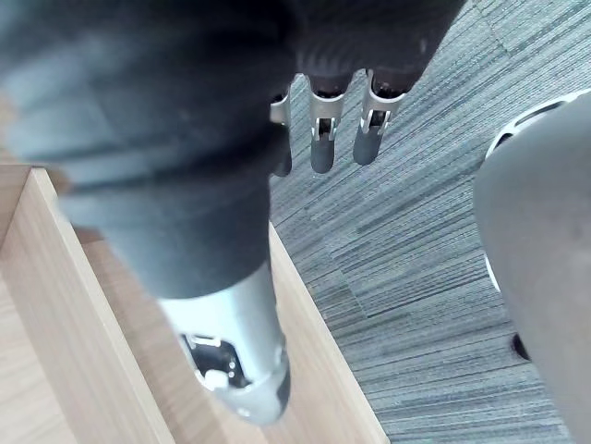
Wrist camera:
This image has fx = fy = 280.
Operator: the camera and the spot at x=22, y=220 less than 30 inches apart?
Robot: yes
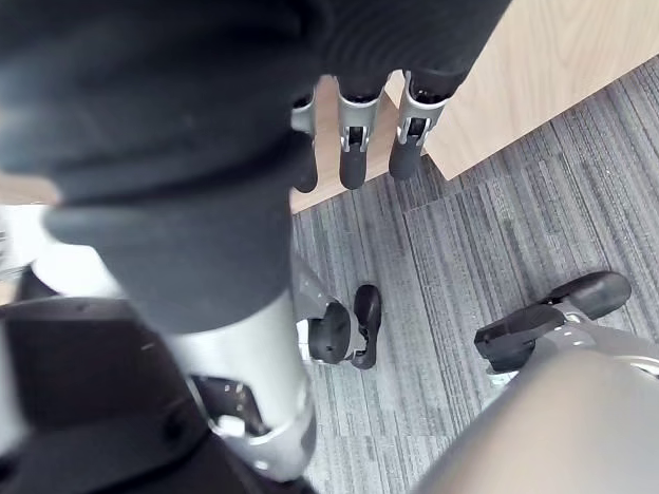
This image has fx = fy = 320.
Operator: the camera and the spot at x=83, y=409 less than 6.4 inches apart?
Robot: yes
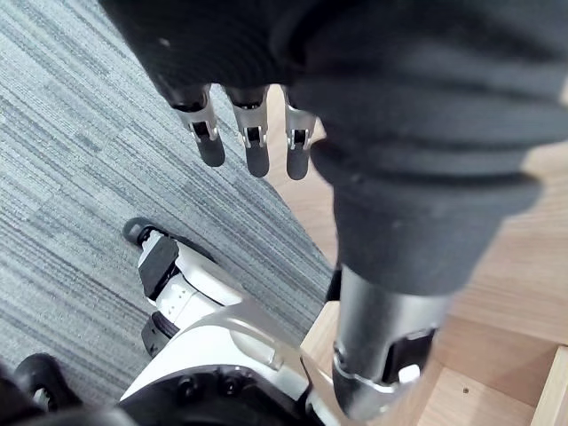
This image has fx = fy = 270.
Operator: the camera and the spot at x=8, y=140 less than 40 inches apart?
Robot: yes
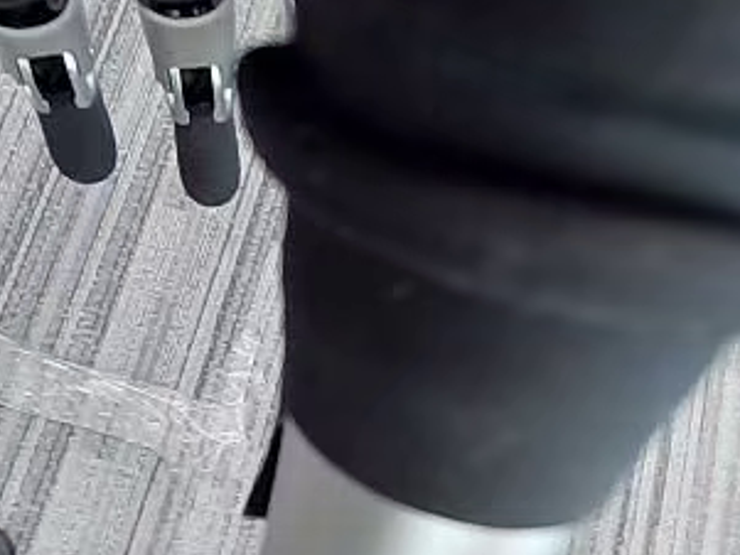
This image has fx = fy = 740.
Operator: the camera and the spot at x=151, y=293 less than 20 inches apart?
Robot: no
